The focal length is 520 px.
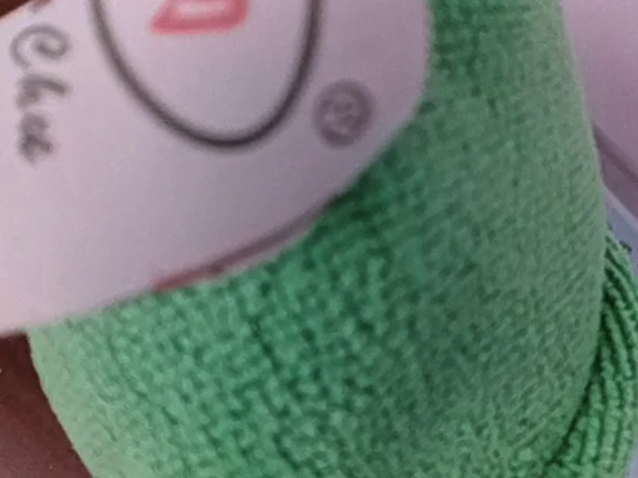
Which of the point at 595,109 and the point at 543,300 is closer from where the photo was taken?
the point at 543,300

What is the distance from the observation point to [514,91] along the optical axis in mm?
51

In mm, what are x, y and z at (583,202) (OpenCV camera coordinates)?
(33, -5, 59)

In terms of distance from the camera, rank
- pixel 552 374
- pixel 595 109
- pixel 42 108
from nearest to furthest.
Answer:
pixel 42 108 → pixel 552 374 → pixel 595 109

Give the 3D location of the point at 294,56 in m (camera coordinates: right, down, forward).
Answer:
(-0.002, -0.015, 0.041)

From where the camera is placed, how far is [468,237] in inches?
2.06

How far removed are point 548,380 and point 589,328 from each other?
0.033ft

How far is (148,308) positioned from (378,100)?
2.9cm

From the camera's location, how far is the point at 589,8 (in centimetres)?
22.0

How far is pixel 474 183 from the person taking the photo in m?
0.051

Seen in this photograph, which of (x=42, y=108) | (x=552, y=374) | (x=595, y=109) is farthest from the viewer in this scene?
(x=595, y=109)

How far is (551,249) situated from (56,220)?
0.053m

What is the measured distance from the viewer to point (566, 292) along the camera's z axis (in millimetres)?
60

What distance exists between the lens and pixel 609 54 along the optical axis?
9.15 inches

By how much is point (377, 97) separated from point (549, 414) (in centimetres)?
4.7

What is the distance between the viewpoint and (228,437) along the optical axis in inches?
1.99

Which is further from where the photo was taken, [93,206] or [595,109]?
[595,109]

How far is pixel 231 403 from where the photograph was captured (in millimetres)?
50

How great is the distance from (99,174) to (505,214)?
0.133 feet

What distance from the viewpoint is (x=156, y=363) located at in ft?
0.162

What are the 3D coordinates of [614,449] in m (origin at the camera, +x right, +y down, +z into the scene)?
(0.041, 0.030, 0.062)

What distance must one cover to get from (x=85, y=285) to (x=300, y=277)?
20 millimetres
